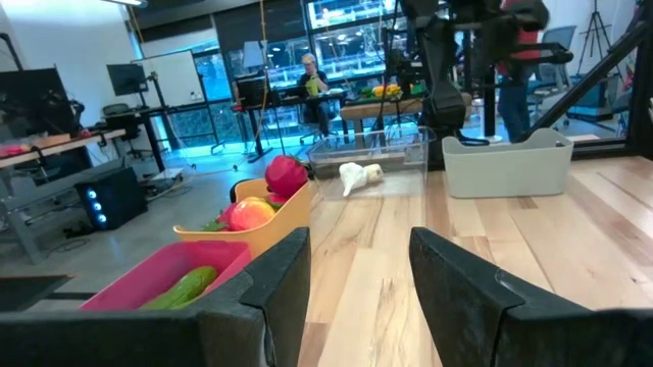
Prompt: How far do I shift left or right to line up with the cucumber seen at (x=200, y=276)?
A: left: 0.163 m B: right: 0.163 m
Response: A

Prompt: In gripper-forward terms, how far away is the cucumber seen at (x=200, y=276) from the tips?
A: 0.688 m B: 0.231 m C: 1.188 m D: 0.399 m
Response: B

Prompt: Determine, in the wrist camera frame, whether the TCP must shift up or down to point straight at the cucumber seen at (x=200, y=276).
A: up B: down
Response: B

